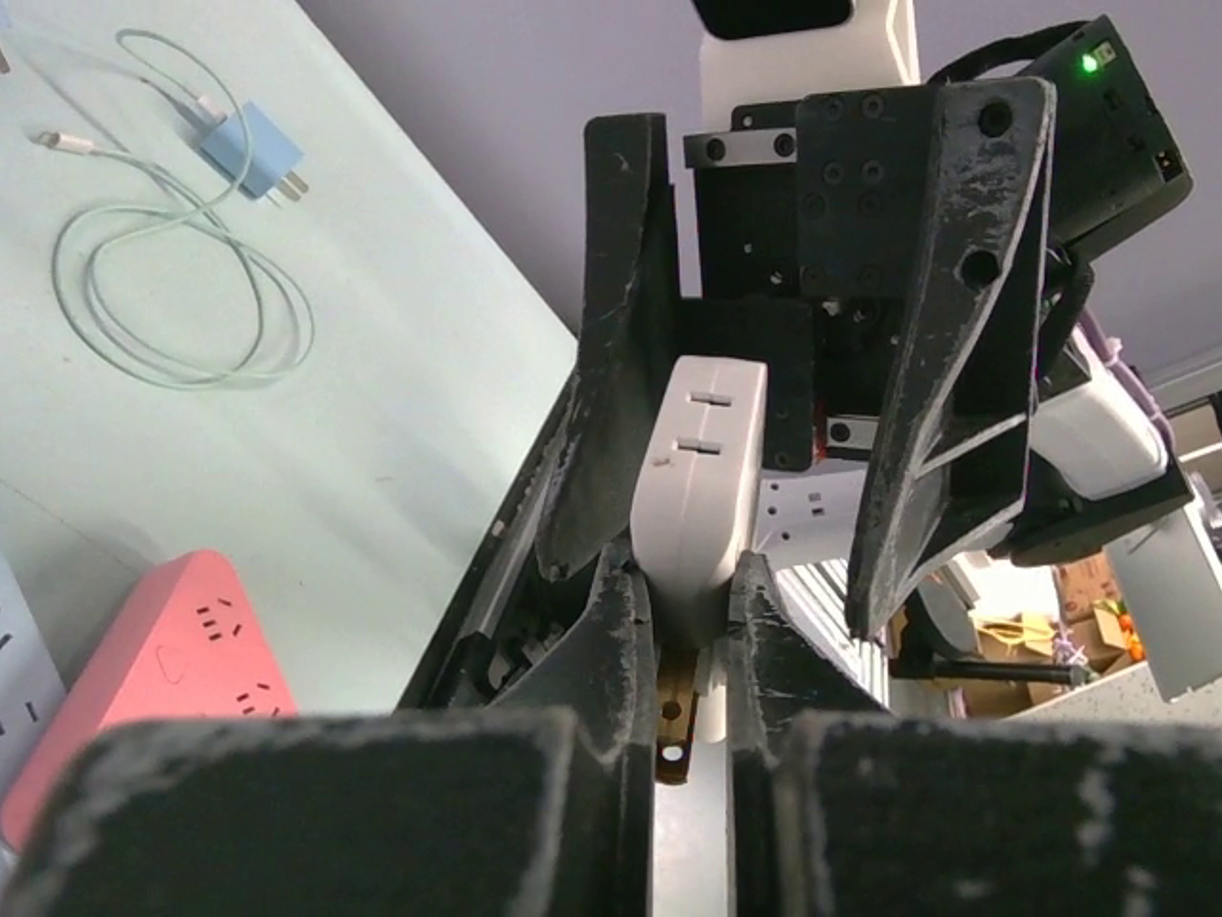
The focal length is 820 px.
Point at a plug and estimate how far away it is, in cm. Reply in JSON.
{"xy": [222, 148], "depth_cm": 49.1}
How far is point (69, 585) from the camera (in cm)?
35.0
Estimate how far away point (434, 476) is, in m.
0.554
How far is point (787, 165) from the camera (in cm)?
21.8
